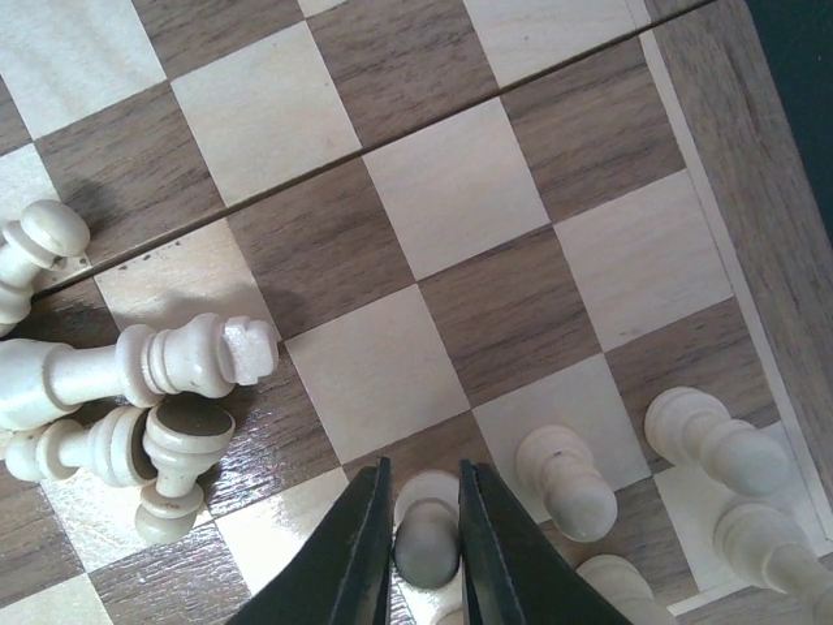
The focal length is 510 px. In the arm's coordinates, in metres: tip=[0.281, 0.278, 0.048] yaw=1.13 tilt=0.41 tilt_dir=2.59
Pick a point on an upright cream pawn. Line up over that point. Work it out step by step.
Upright cream pawn: at (428, 554)
Spot straight below the gripper: (426, 491)
Error right in the image ≈ 0.000 m
Error up in the image ≈ -0.005 m
Image right, in the arm's axes = (cos(yaw), sin(yaw)) = (cos(1.13), sin(1.13)) = (0.427, 0.904)
Image up, in the arm's axes = (-sin(yaw), cos(yaw)) = (-0.904, 0.427)
Move = error right * image right + error up * image up = 0.000 * (0.427, 0.904) + (-0.005) * (-0.904, 0.427) = (0.005, -0.002) m
Goal = tip + move = (0.281, 0.278) + (0.005, -0.002) = (0.286, 0.276) m
Length of the move = sqrt(0.005^2 + (-0.002)^2) = 0.005 m
Lined up already (within 0.02 m)? 0.005 < 0.02, so yes
